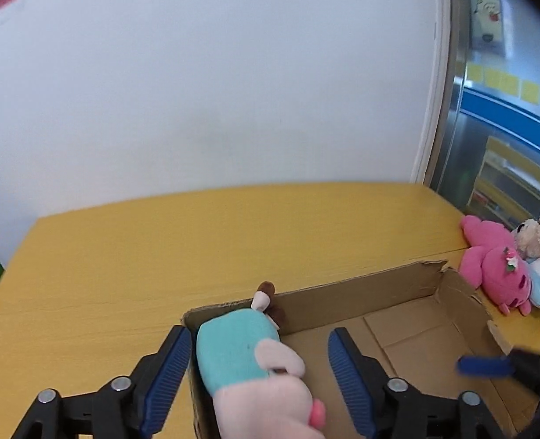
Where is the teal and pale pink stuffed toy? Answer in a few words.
In the open cardboard box
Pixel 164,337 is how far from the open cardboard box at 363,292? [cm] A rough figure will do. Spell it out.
Twenty-eight centimetres.
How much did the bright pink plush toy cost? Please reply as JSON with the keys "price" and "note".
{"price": null, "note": "The photo can't show what the toy cost."}
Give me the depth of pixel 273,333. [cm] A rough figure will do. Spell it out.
Twenty-five centimetres.
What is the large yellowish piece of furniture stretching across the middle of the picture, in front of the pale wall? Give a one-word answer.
Table
